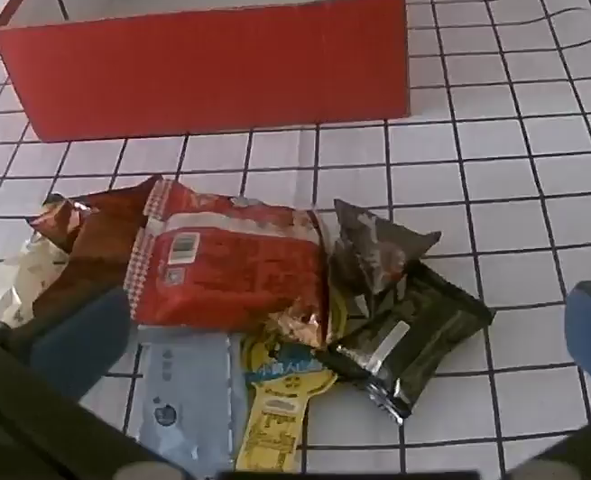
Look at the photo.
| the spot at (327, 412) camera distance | 33.5 centimetres |
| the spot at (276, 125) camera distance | 47.0 centimetres |
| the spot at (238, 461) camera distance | 31.6 centimetres |
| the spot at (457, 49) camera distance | 50.2 centimetres |
